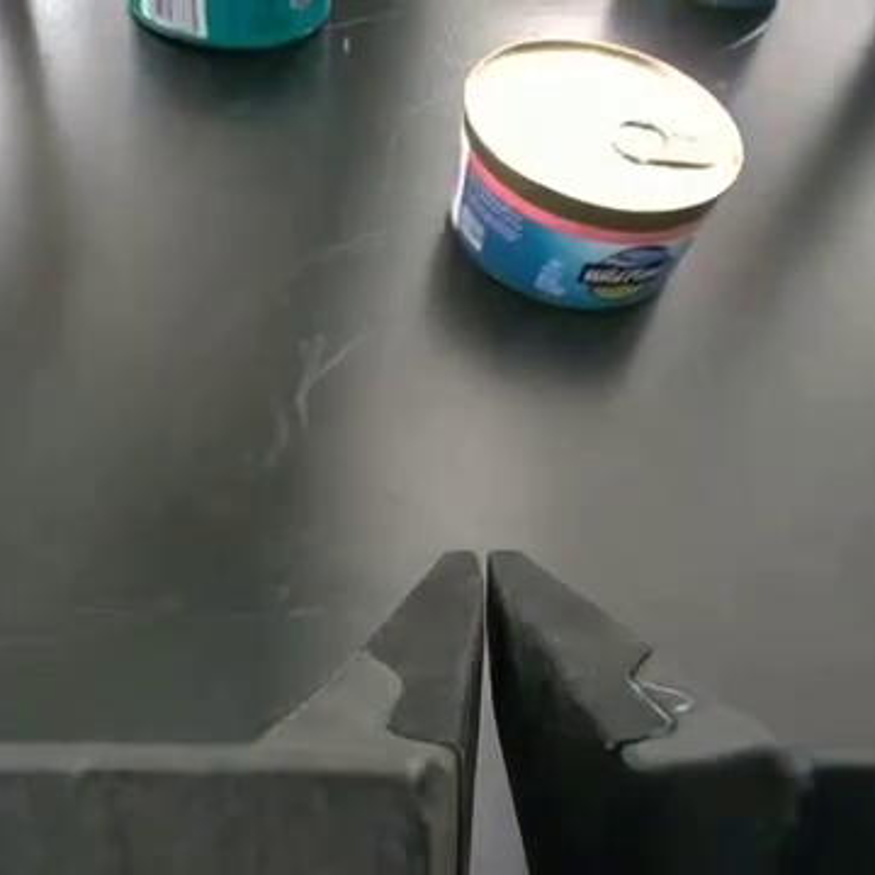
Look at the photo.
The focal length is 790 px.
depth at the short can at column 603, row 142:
231 mm
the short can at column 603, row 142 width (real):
73 mm
